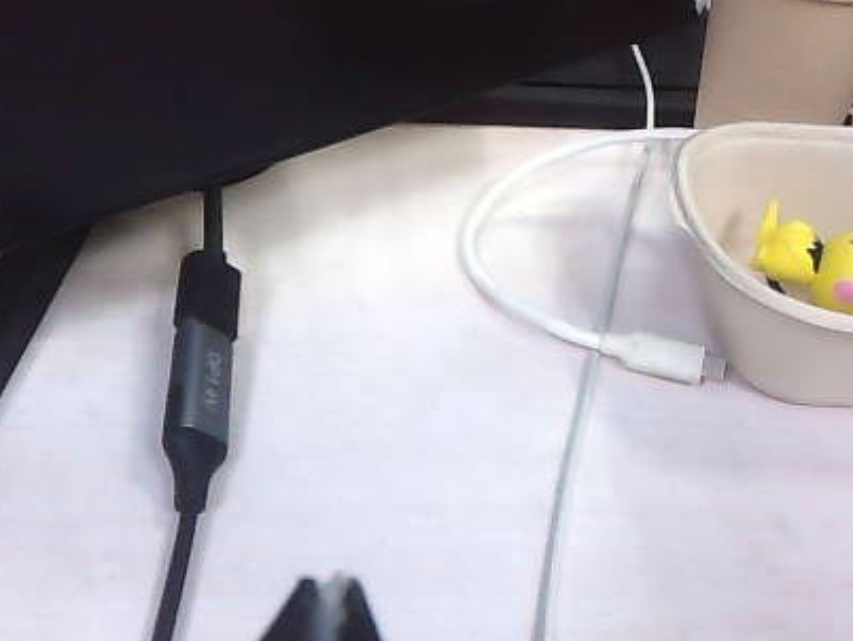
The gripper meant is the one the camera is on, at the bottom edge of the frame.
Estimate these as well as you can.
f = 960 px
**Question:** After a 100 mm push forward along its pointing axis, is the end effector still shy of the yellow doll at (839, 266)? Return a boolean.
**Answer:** true

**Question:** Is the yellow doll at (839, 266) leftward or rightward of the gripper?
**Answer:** right

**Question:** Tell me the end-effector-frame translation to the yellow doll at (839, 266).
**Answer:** 145 mm right, 89 mm down and 212 mm forward

